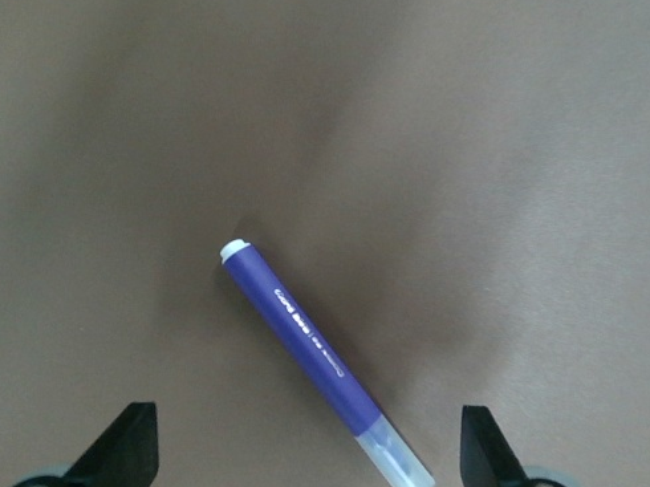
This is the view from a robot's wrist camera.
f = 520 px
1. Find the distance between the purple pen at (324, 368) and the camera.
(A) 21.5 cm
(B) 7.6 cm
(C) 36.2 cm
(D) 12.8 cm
A
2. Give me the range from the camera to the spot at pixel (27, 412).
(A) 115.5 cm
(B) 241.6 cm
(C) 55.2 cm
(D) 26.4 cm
D
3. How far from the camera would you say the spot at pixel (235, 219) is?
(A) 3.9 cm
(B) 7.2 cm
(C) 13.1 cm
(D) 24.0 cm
D
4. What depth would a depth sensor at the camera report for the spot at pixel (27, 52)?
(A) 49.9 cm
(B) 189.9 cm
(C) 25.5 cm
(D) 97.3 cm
C
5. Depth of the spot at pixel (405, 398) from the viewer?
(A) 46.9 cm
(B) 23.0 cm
B
